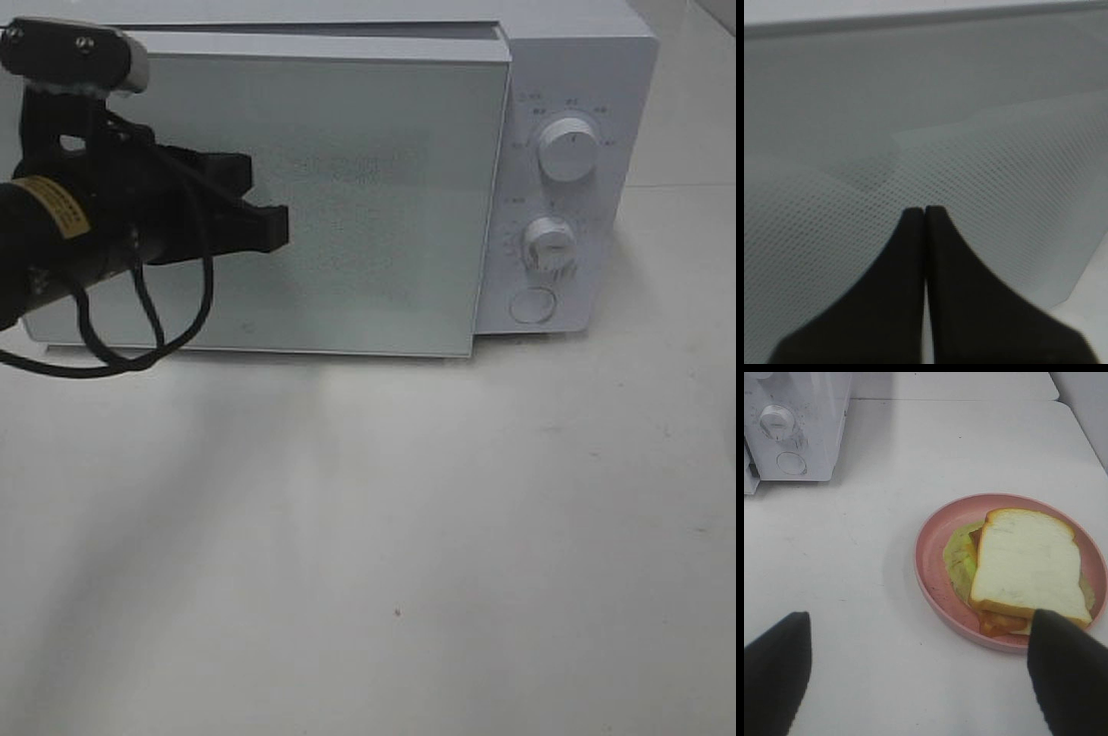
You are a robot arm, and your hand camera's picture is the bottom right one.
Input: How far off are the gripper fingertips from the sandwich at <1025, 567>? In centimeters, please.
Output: 27.6
